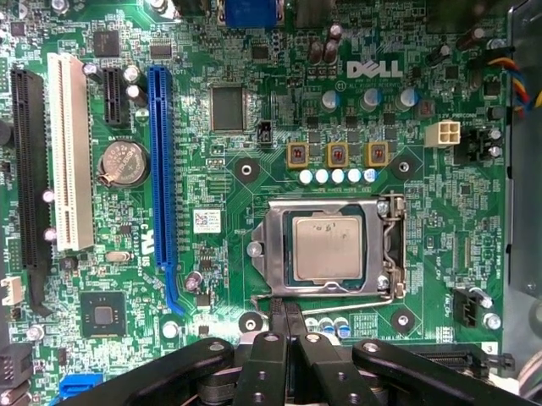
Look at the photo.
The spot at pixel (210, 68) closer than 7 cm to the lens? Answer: no
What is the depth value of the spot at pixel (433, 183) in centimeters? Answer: 16.1 cm
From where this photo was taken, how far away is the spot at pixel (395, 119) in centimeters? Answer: 16.0 cm
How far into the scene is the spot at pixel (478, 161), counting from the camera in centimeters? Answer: 16.0 cm
